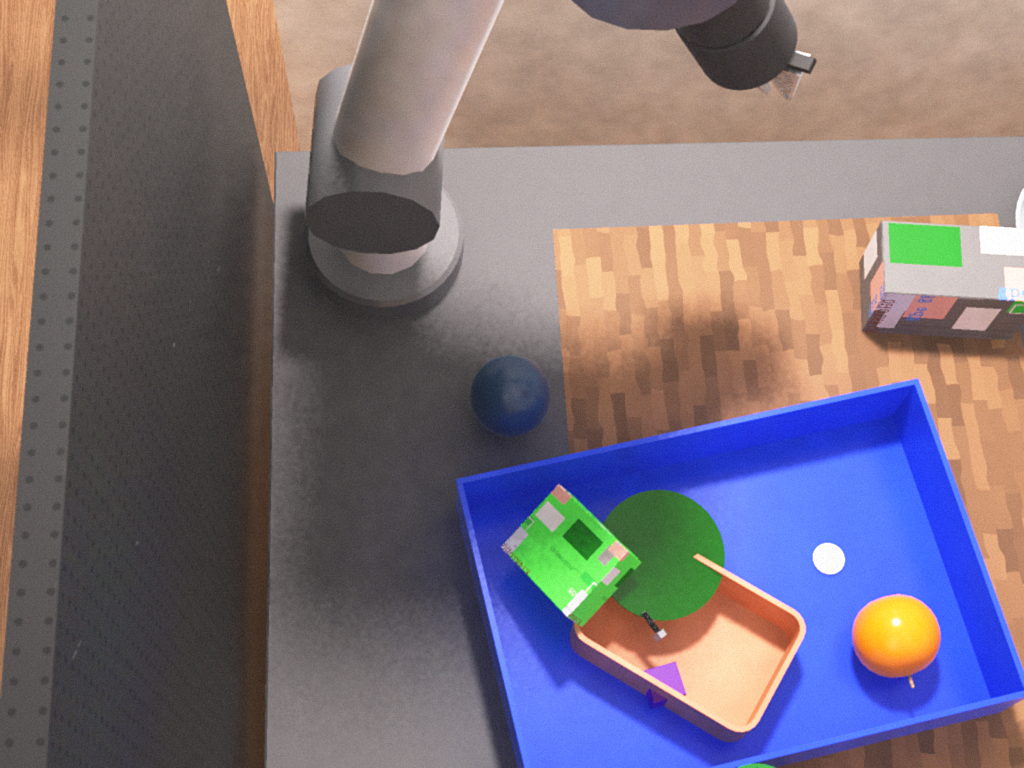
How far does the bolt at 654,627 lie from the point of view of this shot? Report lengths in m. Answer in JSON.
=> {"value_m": 1.19}
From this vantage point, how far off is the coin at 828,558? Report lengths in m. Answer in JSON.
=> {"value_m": 1.26}
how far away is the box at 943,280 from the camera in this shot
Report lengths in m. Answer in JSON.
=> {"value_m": 1.28}
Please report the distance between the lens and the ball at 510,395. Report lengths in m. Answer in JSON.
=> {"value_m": 1.24}
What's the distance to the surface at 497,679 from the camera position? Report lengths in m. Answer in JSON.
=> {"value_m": 1.22}
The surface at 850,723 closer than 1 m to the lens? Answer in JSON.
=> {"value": false}
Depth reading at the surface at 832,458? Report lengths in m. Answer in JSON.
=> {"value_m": 1.30}
